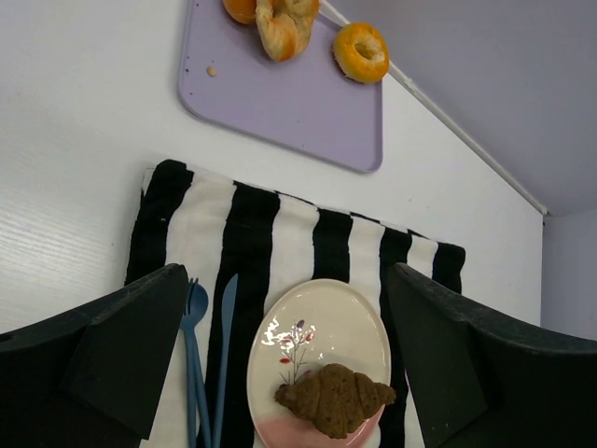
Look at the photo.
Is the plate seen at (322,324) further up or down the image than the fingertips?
Down
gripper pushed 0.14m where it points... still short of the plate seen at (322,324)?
No
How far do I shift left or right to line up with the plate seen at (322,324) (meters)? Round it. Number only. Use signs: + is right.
0.03
